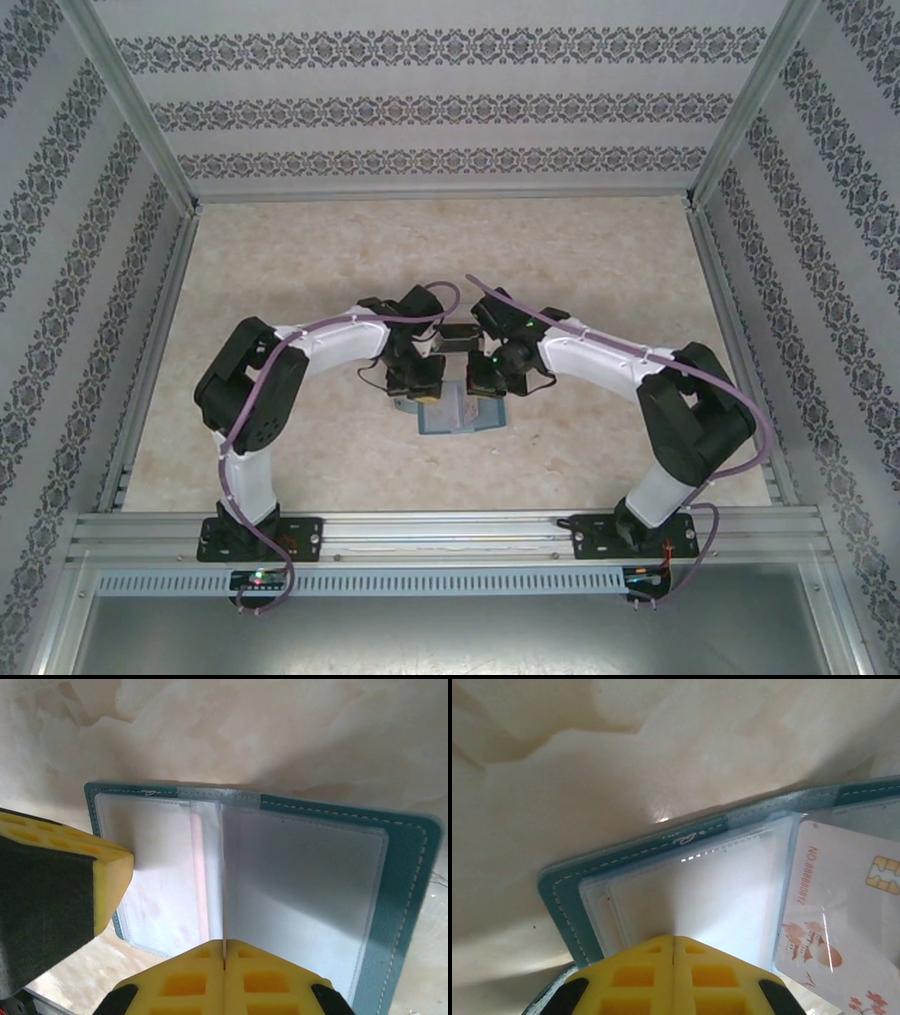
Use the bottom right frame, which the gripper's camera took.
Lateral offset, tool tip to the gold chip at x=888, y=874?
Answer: Right 2.4 inches.
